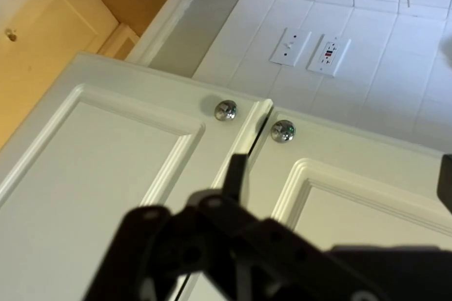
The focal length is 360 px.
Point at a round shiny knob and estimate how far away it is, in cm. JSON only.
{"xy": [282, 131], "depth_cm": 42.0}
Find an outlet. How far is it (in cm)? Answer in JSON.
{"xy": [332, 49], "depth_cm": 85.2}
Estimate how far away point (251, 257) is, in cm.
9.0
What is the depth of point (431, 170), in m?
0.369
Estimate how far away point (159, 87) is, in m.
0.505
